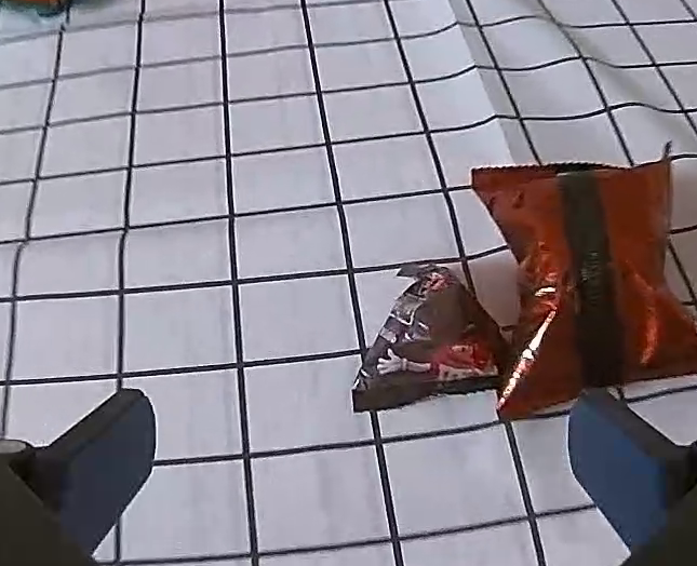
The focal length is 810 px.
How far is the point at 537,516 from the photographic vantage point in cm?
26.7

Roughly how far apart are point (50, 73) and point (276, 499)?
271 millimetres

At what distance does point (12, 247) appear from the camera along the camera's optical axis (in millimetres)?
340

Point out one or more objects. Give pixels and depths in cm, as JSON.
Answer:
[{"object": "red packet", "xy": [588, 288], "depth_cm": 27.2}, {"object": "checked tablecloth", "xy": [263, 160], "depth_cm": 37.0}, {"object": "dark packet", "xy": [427, 341], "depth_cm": 27.5}]

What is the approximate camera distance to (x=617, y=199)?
284 millimetres

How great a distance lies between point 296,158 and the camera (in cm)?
37.1

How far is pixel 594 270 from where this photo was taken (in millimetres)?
273

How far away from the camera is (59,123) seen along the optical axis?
389 mm

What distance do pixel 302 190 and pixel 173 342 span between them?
0.093 metres

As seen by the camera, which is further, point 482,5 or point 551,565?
point 482,5

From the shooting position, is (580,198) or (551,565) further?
(580,198)

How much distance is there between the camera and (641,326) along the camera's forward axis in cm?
27.2

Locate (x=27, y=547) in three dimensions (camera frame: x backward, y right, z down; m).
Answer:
(-0.075, -0.032, 0.027)

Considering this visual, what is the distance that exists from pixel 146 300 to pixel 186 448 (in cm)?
6.9

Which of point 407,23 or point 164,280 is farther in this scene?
point 407,23

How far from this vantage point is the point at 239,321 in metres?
0.318

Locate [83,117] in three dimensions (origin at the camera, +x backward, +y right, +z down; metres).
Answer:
(-0.391, -0.135, -0.083)

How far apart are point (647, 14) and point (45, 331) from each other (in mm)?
371
